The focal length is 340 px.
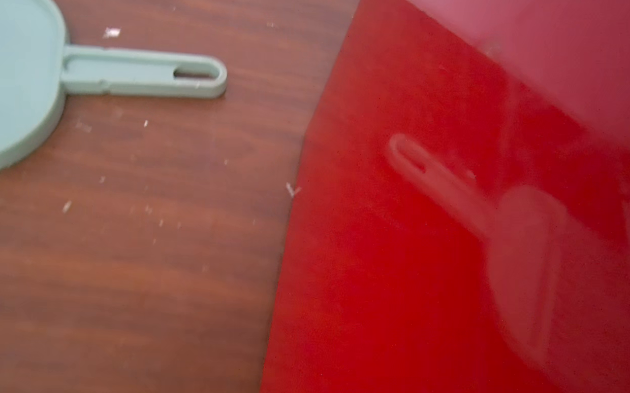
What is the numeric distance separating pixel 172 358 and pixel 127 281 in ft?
0.121

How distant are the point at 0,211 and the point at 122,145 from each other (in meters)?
0.058

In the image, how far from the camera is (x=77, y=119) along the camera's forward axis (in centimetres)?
17.1

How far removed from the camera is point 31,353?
0.375 feet

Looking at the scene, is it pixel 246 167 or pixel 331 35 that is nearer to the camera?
pixel 246 167

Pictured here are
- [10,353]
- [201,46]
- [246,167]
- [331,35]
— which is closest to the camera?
[10,353]

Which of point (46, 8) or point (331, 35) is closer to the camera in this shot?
point (46, 8)

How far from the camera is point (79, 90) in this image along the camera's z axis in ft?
0.580

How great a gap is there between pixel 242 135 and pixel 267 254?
69 mm

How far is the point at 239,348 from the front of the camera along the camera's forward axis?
0.135 m

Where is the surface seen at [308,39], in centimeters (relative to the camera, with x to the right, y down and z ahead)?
(-0.6, -10.0, 25.4)

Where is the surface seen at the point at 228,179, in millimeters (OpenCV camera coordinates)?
(-45, -7, 177)

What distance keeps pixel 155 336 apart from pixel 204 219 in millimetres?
55

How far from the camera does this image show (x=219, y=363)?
0.130 m

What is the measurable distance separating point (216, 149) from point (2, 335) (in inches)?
4.67

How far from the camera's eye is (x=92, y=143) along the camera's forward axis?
16.6 cm

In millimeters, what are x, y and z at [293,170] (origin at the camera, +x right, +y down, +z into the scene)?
(-12, -12, 191)

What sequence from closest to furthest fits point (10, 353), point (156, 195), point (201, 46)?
point (10, 353) < point (156, 195) < point (201, 46)

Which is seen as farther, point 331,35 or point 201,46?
point 331,35

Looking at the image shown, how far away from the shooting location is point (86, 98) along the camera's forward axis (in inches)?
7.03

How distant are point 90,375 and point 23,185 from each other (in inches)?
3.44

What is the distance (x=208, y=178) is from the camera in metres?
0.174

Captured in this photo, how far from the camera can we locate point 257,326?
0.142 m
